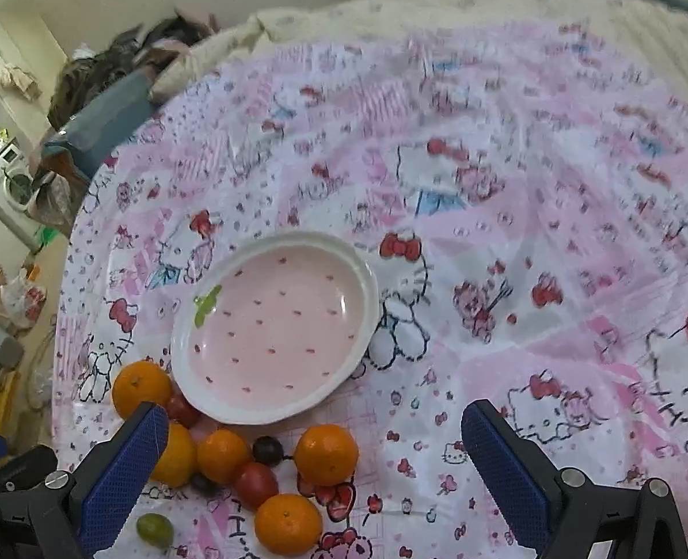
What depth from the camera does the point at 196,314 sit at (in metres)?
0.334

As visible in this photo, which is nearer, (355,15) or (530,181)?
(530,181)

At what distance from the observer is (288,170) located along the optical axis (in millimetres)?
454

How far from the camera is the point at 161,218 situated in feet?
1.561

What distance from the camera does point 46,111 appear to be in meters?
1.971

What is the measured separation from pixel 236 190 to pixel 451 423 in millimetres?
392

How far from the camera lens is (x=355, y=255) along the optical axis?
319 millimetres

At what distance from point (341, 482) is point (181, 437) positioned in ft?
0.426

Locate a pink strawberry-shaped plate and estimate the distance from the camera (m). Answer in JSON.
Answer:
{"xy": [273, 329], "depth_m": 0.322}

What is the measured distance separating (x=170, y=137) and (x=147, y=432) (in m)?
0.628

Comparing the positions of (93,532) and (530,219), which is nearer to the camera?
(93,532)

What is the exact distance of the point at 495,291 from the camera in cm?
27.3

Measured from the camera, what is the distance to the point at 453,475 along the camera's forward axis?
188mm

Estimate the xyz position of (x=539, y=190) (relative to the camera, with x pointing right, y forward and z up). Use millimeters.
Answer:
(191, 301, 89)

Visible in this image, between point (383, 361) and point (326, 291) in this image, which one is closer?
point (383, 361)

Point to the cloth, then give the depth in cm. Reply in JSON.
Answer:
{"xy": [532, 266], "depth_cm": 27.2}

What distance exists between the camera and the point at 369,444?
0.227 meters

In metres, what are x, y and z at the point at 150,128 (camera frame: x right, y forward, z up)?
(-0.355, 0.553, 0.291)

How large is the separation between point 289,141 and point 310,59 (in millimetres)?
315
